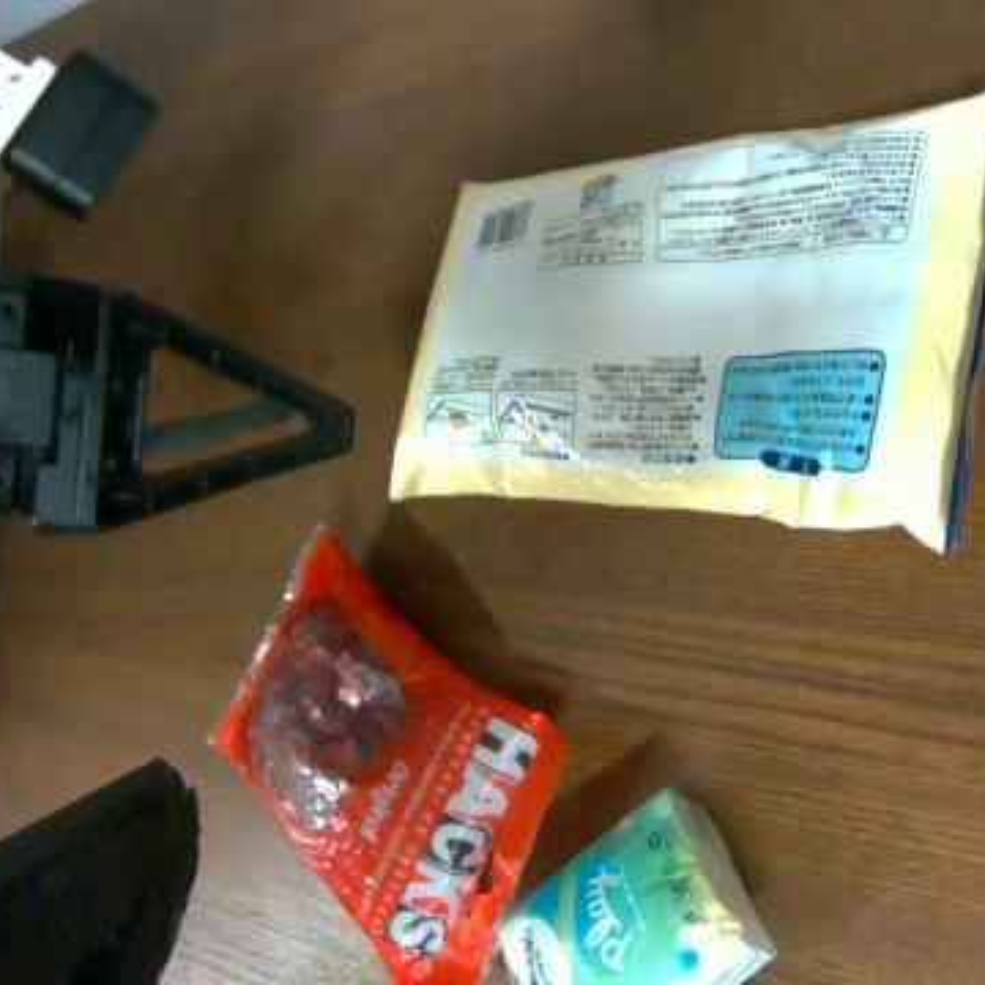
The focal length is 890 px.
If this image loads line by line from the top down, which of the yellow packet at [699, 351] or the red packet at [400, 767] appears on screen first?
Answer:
the yellow packet
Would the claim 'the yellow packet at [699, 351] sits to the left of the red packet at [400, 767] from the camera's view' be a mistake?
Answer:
yes
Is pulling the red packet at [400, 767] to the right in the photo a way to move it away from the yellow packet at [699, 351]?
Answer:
no
